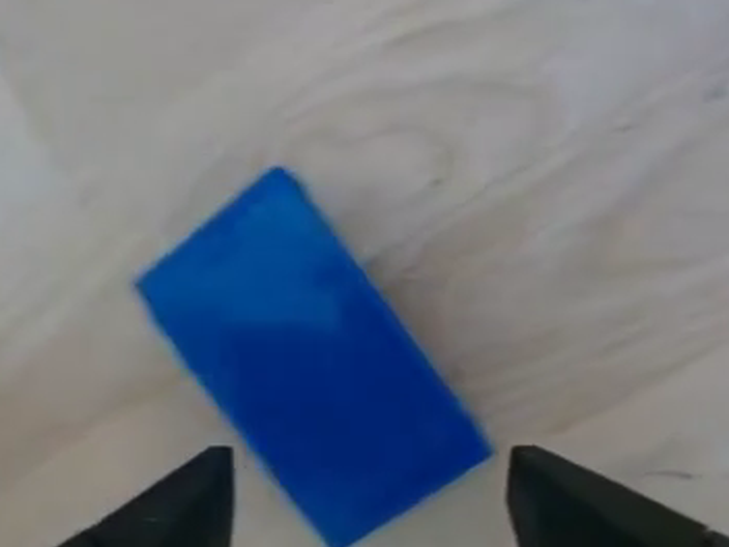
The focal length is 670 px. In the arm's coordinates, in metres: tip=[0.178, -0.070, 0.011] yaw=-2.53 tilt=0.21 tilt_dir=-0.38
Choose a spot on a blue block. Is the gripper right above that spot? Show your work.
Blue block: pixel (311, 388)
Spot straight below the gripper: (368, 461)
Offset right in the image ≈ -0.009 m
Offset up in the image ≈ 0.013 m
Image right, in the arm's axes = (cos(yaw), sin(yaw)) = (cos(-2.53), sin(-2.53)) = (-0.819, -0.574)
Image up, in the arm's axes = (-sin(yaw), cos(yaw)) = (0.574, -0.819)
Move = offset right × image right + offset up × image up = -0.009 × (-0.819, -0.574) + 0.013 × (0.574, -0.819) = (0.015, -0.005) m
New position = tip + move = (0.178, -0.070) + (0.015, -0.005) = (0.193, -0.075) m
Length of the move = √(0.015² + (-0.005)²) = 0.016 m
Lined up (within 0.02 m)? 0.016 < 0.02, so yes
